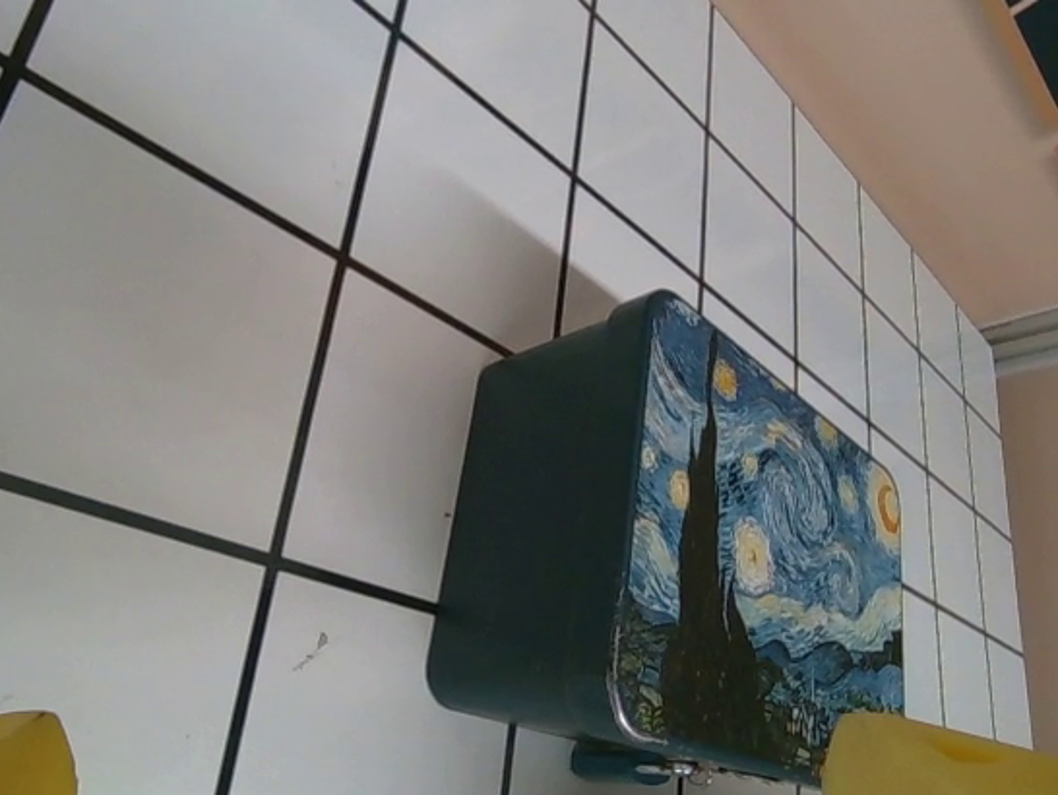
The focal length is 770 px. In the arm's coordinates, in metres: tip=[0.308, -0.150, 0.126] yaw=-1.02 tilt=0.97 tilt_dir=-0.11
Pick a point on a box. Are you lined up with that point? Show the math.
Box: pixel (597, 543)
Going straight down, the gripper lands at: (115, 708)
Offset right in the picture: about 0.094 m
Offset up in the picture: about 0.041 m
Picture right, in the arm's axes = (cos(yaw), sin(yaw)) = (cos(-1.02), sin(-1.02)) = (0.523, -0.852)
Picture up, in the arm's axes = (-sin(yaw), cos(yaw)) = (0.852, 0.523)
Move = offset right * picture right + offset up * picture up = 0.094 * (0.523, -0.852) + 0.041 * (0.852, 0.523) = (0.084, -0.059) m
Goal = tip + move = (0.308, -0.150) + (0.084, -0.059) = (0.392, -0.209) m
Distance to move = sqrt(0.084^2 + (-0.059)^2) = 0.103 m
Lined up (within 0.02 m)? 0.103 >= 0.02, so no
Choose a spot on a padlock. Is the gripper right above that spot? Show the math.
Padlock: pixel (621, 763)
Going straight down, the gripper lands at: (115, 708)
Offset right in the picture: about 0.167 m
Offset up in the picture: about -0.023 m
Picture right, in the arm's axes = (cos(yaw), sin(yaw)) = (cos(-1.02), sin(-1.02)) = (0.523, -0.852)
Picture up, in the arm's axes = (-sin(yaw), cos(yaw)) = (0.852, 0.523)
Move = offset right * picture right + offset up * picture up = 0.167 * (0.523, -0.852) + (-0.023) * (0.852, 0.523) = (0.068, -0.154) m
Goal = tip + move = (0.308, -0.150) + (0.068, -0.154) = (0.376, -0.304) m
Distance to move = sqrt(0.068^2 + (-0.154)^2) = 0.168 m
Lined up (within 0.02 m)? 0.168 >= 0.02, so no
